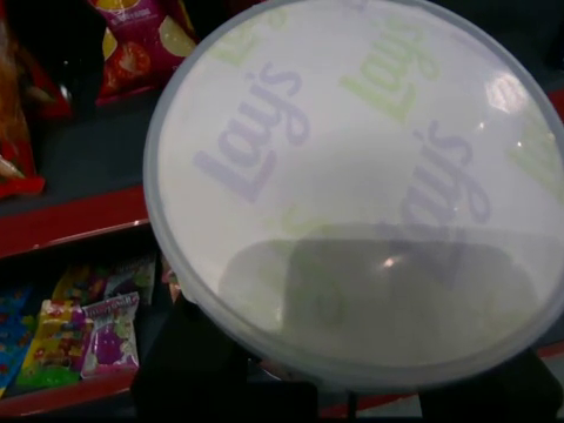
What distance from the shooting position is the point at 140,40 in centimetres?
46.5

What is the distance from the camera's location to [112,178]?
0.397 meters

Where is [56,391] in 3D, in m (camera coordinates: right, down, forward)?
(-0.407, 0.329, 0.697)

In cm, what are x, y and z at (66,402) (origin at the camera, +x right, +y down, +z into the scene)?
(-39.4, 35.1, 70.3)

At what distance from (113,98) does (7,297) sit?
59.1 cm

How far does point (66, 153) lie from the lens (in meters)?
0.444

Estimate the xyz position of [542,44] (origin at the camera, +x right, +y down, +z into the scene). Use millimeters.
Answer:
(323, -207, 458)

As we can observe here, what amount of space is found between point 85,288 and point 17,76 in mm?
485

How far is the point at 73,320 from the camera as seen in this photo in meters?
0.756

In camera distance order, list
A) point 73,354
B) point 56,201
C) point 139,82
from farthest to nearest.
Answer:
point 73,354 → point 139,82 → point 56,201

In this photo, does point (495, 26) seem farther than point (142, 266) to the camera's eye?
No

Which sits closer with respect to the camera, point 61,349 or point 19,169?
point 19,169

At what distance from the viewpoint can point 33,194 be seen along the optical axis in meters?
0.399

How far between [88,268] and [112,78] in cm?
50.6

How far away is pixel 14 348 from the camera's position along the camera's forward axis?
29.94 inches

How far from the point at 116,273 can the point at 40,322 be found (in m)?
0.166

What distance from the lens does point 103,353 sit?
2.289 ft

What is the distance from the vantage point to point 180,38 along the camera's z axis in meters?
0.479

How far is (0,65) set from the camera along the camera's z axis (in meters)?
0.429

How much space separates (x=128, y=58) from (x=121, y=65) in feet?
0.046

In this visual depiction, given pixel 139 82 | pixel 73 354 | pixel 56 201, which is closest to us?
pixel 56 201

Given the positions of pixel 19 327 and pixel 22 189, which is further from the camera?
pixel 19 327

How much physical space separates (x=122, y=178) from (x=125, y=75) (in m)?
0.170
